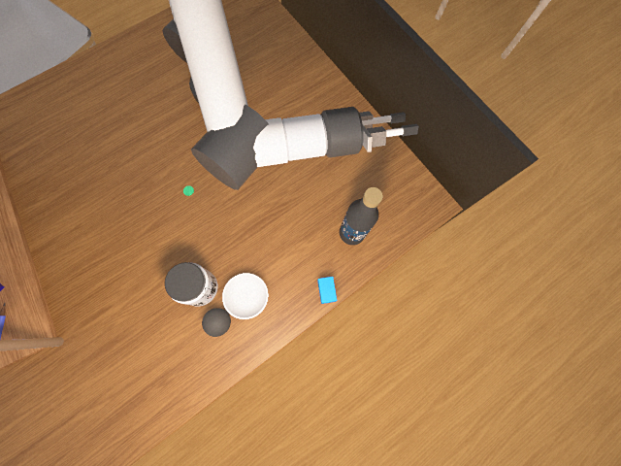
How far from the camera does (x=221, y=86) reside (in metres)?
0.45

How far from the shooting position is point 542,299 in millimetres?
1403

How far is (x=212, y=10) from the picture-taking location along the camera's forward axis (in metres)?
0.43

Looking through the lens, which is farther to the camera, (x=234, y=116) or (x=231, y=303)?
(x=231, y=303)

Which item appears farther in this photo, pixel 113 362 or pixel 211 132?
pixel 113 362

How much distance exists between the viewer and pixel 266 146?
1.550 feet

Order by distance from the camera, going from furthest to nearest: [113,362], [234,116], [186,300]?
[113,362], [186,300], [234,116]

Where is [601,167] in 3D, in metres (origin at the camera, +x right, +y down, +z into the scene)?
(1.309, -0.295, 1.568)

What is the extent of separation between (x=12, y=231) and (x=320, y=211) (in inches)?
26.51

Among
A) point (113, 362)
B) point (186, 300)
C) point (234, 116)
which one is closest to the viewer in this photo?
point (234, 116)

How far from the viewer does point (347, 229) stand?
0.70 metres

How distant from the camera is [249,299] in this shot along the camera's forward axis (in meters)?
0.74

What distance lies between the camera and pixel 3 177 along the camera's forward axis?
0.79 m

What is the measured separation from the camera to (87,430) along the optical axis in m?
0.67

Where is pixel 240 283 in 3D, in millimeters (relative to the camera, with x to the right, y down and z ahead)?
(-151, 109, 747)

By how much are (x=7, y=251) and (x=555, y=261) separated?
180.9cm

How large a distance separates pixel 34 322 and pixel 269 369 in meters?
0.79

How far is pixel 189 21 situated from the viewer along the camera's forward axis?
0.43 m

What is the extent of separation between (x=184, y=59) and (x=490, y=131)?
0.67 metres

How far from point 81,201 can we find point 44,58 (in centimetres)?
62.7

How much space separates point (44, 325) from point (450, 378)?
4.203 ft

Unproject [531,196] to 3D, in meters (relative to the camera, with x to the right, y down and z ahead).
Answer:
(0.963, -0.159, 1.519)

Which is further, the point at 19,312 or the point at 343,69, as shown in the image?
the point at 343,69
